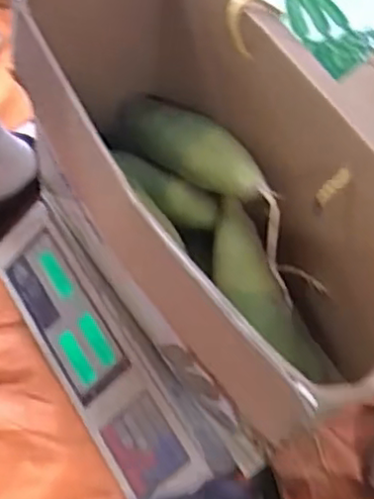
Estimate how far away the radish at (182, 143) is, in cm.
59.3
